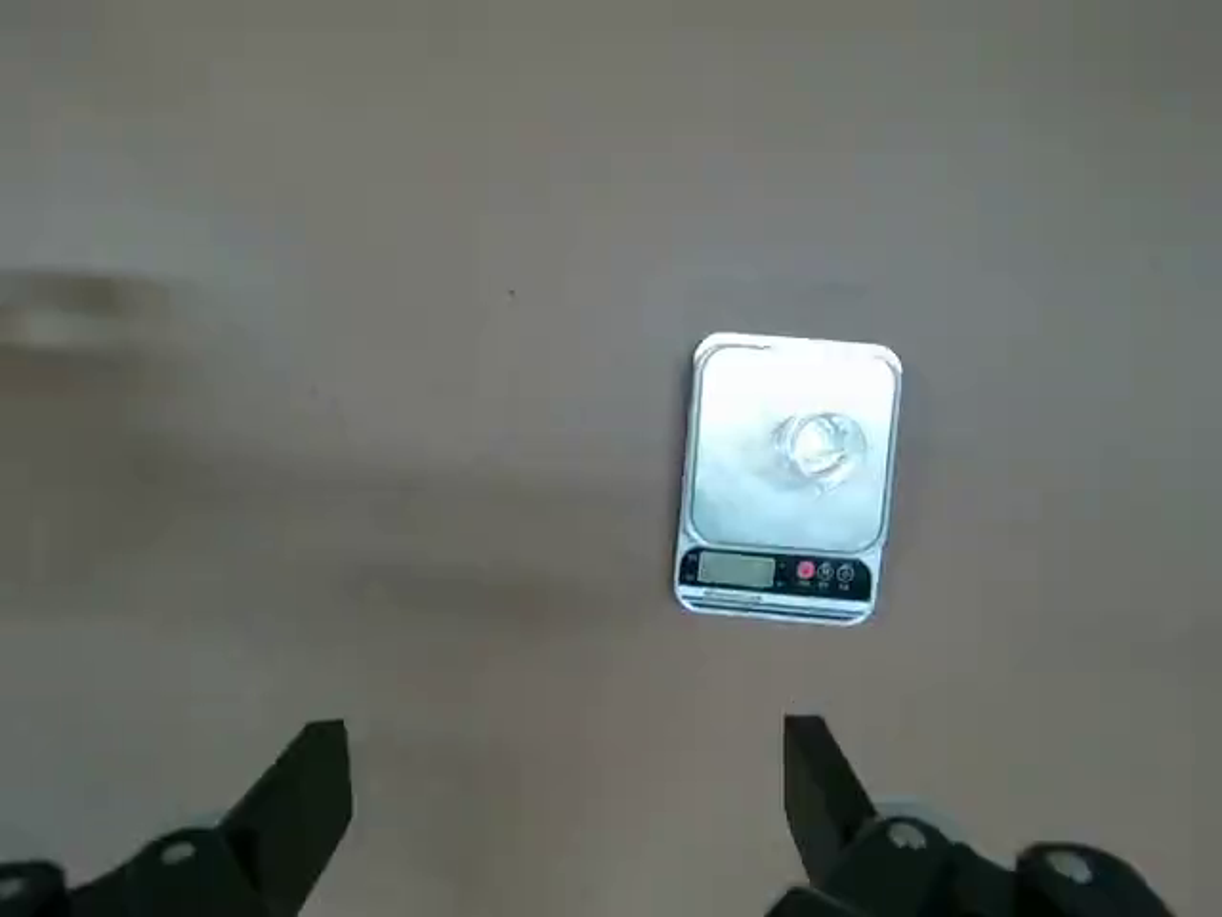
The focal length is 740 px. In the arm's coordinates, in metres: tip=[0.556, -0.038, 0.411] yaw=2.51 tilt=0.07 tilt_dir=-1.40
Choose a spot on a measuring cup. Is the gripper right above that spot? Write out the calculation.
Measuring cup: pixel (816, 444)
Where the gripper would land: (631, 498)
Gap right in the picture ~ 0.130 m
Gap up in the picture ~ 0.041 m
Picture right, in the arm's axes = (cos(yaw), sin(yaw)) = (cos(2.51), sin(2.51)) = (-0.807, 0.590)
Picture up, in the arm's axes = (-sin(yaw), cos(yaw)) = (-0.590, -0.807)
Move = gap right * picture right + gap up * picture up = 0.130 * (-0.807, 0.590) + 0.041 * (-0.590, -0.807) = (-0.129, 0.044) m
Goal = tip + move = (0.556, -0.038) + (-0.129, 0.044) = (0.427, 0.006) m
Distance to move = sqrt((-0.129)**2 + 0.044**2) = 0.136 m
Lined up (within 0.02 m)? 0.136 >= 0.02, so no
